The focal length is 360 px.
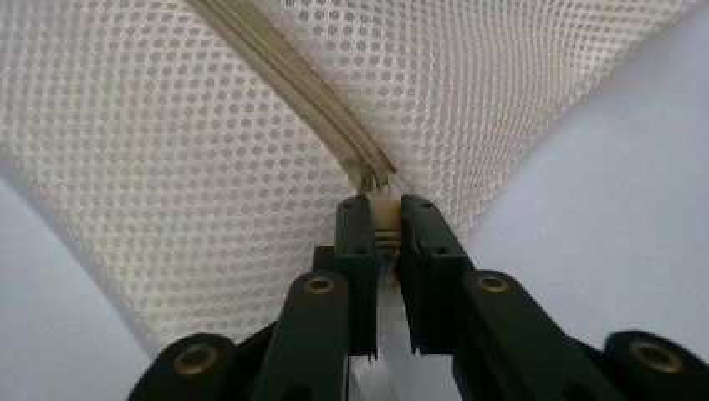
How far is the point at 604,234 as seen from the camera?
16.7 centimetres

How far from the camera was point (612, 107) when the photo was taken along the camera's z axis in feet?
0.635

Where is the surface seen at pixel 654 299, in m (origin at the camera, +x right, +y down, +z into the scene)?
(0.136, 0.045, 0.163)

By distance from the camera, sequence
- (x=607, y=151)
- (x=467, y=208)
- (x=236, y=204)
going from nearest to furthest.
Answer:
(x=236, y=204)
(x=467, y=208)
(x=607, y=151)

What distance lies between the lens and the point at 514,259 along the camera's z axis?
0.155 meters

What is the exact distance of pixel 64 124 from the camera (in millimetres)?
115

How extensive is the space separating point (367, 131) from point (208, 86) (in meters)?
0.049

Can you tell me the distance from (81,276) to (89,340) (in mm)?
22

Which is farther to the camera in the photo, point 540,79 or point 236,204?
point 540,79

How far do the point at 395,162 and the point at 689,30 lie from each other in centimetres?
24.8

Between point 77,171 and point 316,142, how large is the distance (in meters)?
0.088

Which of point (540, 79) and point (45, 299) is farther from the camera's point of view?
point (540, 79)

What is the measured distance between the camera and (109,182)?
0.106m

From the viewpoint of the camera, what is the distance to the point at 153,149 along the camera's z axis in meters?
0.106

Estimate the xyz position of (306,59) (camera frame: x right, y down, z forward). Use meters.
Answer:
(-0.014, -0.042, 0.109)

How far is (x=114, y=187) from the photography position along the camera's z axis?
0.105 m

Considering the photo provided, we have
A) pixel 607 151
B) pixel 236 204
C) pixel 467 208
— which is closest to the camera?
pixel 236 204

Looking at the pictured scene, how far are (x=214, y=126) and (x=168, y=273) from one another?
0.043 meters

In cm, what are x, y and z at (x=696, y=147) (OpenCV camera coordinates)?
(18.8, -2.9, 19.8)

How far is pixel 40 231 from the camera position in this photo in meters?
0.125

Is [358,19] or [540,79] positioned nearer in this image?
[358,19]

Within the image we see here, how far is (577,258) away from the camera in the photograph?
16.1 cm

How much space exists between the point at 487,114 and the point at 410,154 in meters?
0.040
